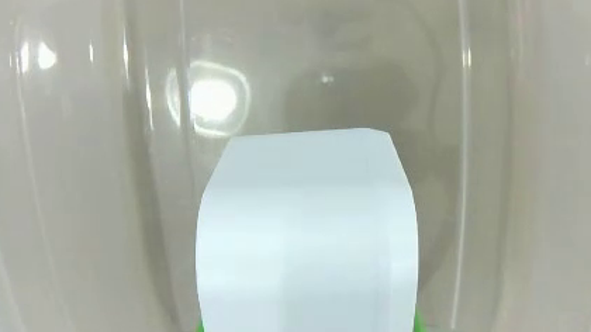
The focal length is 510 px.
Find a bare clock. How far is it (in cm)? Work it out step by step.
Pixel: (306, 232)
Endpoints: (199, 301), (415, 301)
Size in pixels = 415 - 199 = 216 px
True size ≈ 4.2 cm
Distance from the camera = focal length · true size / size in pixels = 510 · 4.2 / 216 = 9.9 cm
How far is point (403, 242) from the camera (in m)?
0.093
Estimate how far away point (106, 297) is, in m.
0.240
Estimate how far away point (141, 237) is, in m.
0.228
